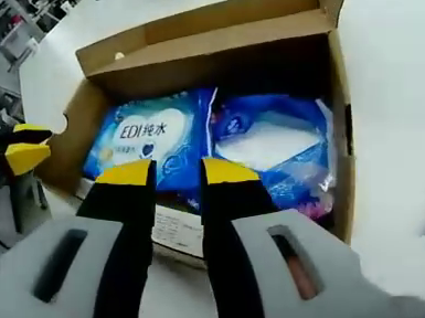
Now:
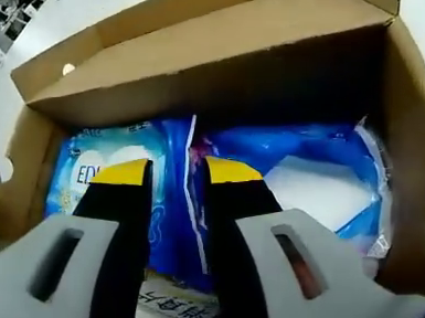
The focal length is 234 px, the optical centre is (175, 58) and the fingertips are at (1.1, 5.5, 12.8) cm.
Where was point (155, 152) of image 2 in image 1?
[186, 112]
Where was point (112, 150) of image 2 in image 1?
[152, 113]
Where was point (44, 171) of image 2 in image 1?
[91, 130]
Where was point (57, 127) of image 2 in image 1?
[107, 98]
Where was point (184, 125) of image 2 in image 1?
[209, 93]
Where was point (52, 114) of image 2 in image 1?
[105, 86]
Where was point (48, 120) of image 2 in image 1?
[100, 91]
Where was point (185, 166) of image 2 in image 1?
[207, 119]
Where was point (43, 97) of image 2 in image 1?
[102, 71]
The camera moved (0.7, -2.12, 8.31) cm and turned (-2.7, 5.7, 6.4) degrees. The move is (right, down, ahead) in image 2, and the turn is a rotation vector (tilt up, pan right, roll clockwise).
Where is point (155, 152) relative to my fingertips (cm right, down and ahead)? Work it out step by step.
Same point in image 1: (186, 112)
Lens distortion: too large to triangulate
Estimated depth ≈ 14.4 cm
Right of the camera ≈ -1.3 cm
Down from the camera ≈ 6.2 cm
Offset = (right, down, depth) − fingertips = (-1.3, 6.2, 14.4) − (1.1, 5.5, 12.8) = (-2.4, 0.7, 1.6) cm
Between the fingers? no
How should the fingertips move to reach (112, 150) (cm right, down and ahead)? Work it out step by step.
Same point in image 1: (152, 113)
Lens distortion: too large to triangulate
Estimated depth ≈ 17.0 cm
Right of the camera ≈ -5.0 cm
Down from the camera ≈ 7.3 cm
Offset = (right, down, depth) − fingertips = (-5.0, 7.3, 17.0) − (1.1, 5.5, 12.8) = (-6.1, 1.8, 4.2) cm
Between the fingers? no
